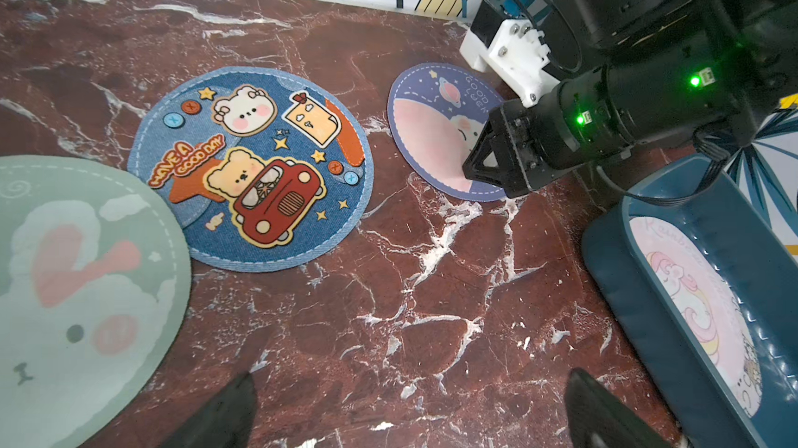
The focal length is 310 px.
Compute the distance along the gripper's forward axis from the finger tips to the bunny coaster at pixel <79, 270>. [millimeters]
The bunny coaster at pixel <79, 270>: 91 mm.
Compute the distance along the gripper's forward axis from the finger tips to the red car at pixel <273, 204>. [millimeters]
The red car at pixel <273, 204>: 160 mm.
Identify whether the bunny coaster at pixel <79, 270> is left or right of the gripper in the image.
My answer: left.
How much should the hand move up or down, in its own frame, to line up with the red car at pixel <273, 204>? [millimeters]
The TCP, moving up or down in the gripper frame to center on the red car at pixel <273, 204>, needs to go 23 mm down.
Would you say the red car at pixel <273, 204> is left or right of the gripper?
Pretty sure it's left.
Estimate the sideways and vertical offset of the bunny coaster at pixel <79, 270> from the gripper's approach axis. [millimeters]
You'd move 203 mm to the left and 31 mm down.
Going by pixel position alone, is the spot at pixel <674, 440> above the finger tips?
No.
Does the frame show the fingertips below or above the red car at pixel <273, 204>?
The fingertips appear below the red car at pixel <273, 204> in the frame.
